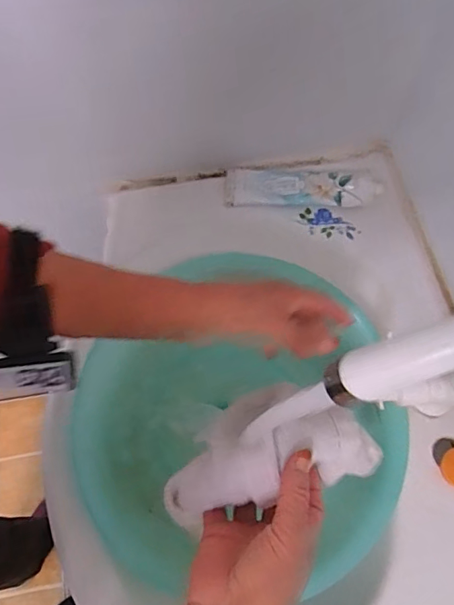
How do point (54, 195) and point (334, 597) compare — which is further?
point (54, 195)

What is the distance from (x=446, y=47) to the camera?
19.47 inches

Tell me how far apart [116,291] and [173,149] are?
0.979 ft

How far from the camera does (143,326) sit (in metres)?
0.349

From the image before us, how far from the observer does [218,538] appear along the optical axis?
1.067 ft

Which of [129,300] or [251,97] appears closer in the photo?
[129,300]

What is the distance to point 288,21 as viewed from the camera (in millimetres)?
451

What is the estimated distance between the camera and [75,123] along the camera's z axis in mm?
511

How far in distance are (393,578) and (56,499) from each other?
31.0cm

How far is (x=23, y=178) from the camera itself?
0.558m

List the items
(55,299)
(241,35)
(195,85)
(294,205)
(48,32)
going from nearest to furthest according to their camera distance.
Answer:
1. (55,299)
2. (48,32)
3. (241,35)
4. (195,85)
5. (294,205)

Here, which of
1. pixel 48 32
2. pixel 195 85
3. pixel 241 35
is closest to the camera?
pixel 48 32

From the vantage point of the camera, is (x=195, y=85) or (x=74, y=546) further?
(x=195, y=85)

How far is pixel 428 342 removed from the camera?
0.192 m

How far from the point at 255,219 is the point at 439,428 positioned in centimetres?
29.7

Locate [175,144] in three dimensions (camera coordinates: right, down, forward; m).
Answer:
(-0.062, -0.188, 0.564)

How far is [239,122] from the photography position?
553 millimetres

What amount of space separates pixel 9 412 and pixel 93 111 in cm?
102.2

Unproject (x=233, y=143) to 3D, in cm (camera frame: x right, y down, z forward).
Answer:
(0.7, -19.3, 57.8)

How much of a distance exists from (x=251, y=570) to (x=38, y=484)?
1.089 m

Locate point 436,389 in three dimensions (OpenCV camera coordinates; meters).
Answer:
(0.181, 0.076, 0.413)

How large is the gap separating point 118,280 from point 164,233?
0.802ft

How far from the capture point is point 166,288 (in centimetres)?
33.9
